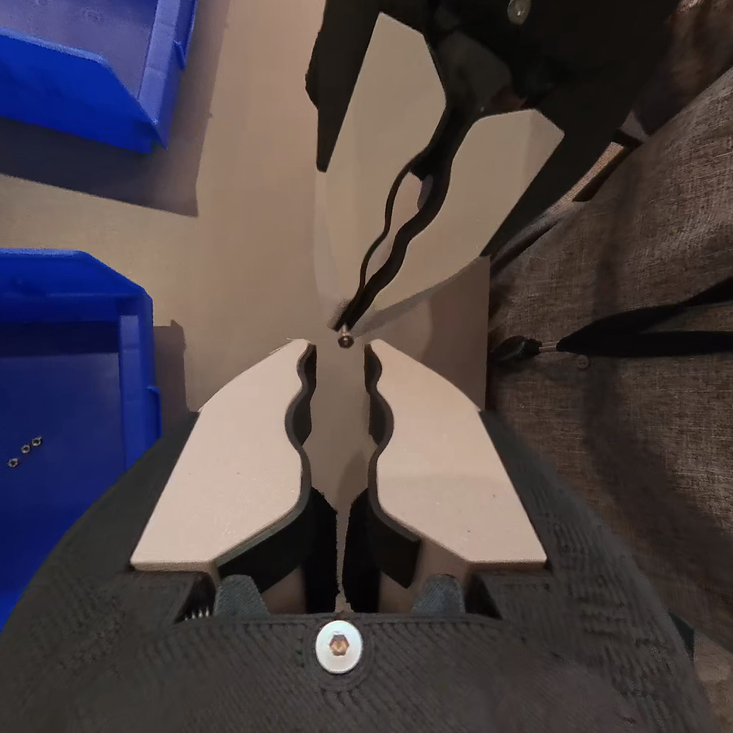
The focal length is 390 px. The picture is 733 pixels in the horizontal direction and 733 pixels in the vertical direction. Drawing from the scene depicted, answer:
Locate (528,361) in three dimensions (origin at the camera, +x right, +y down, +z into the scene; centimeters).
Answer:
(14.2, -0.4, 36.1)

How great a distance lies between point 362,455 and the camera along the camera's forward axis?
32.3 centimetres

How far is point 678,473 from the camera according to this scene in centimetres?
23.8

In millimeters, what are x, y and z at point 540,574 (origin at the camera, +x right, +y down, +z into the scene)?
(27, 33, 63)

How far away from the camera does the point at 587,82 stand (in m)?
0.116

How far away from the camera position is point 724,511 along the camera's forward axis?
0.220 meters

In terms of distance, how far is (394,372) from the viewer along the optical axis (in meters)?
0.109

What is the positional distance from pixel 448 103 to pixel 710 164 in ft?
0.786

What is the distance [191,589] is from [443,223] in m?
0.120

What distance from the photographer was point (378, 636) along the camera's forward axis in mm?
50

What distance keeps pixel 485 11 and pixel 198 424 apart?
126mm

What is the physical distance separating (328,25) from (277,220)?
22.4 cm

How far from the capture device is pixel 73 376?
0.265m

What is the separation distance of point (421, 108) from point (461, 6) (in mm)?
24

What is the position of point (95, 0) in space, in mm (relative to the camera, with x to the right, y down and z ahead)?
(-203, -272, 288)

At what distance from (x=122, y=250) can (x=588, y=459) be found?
1.292ft

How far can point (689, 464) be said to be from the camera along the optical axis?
0.236 metres

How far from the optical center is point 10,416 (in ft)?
0.827
